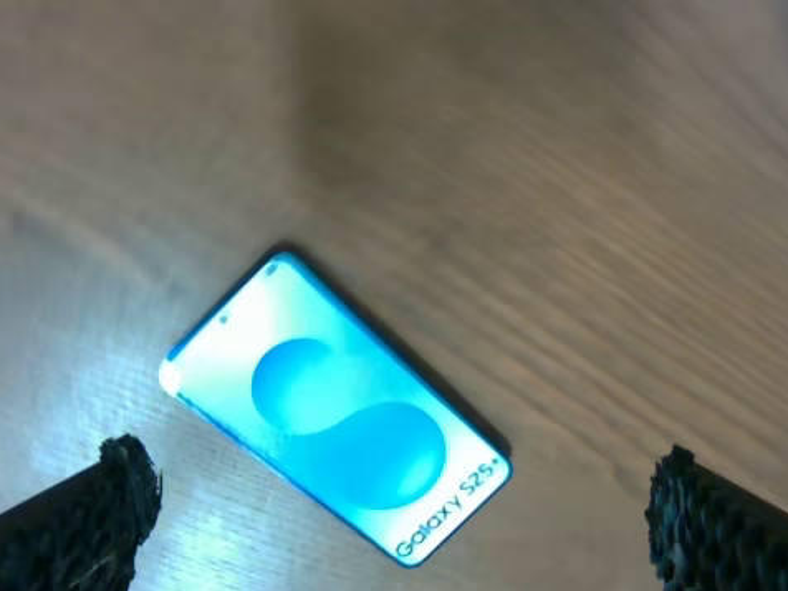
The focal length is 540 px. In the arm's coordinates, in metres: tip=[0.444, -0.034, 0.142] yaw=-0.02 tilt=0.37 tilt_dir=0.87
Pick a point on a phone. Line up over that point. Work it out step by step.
Phone: at (288, 369)
Going straight down, the gripper lands at: (320, 320)
Offset right in the image ~ -0.014 m
Offset up in the image ~ -0.021 m
Image right, in the arm's axes = (cos(yaw), sin(yaw)) = (cos(-0.02), sin(-0.02)) = (1.000, -0.020)
Image up, in the arm's axes = (-sin(yaw), cos(yaw)) = (0.020, 1.000)
Move = offset right * image right + offset up * image up = -0.014 * (1.000, -0.020) + (-0.021) * (0.020, 1.000) = (-0.014, -0.021) m
Target = tip + move = (0.444, -0.034) + (-0.014, -0.021) = (0.430, -0.055) m
Distance to move = sqrt((-0.014)**2 + (-0.021)**2) = 0.025 m
Lined up to begin with (within 0.02 m)? 0.025 >= 0.02, so no
